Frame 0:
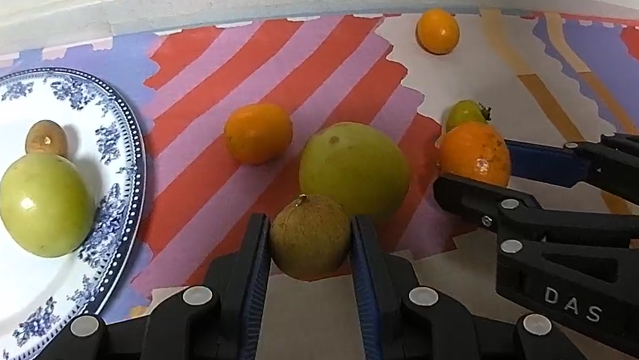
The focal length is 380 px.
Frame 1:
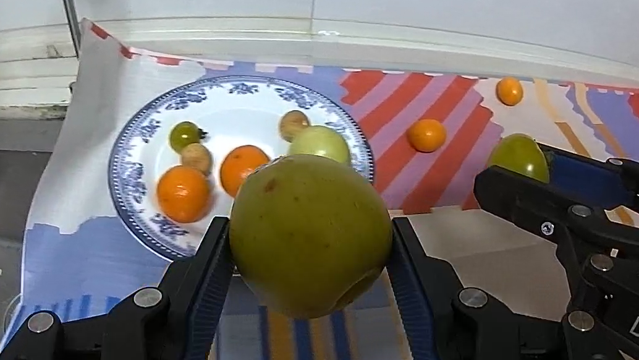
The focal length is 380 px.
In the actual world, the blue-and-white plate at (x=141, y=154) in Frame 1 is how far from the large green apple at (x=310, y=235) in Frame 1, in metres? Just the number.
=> 0.248
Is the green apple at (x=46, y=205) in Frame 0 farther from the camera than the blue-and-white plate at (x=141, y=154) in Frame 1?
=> No
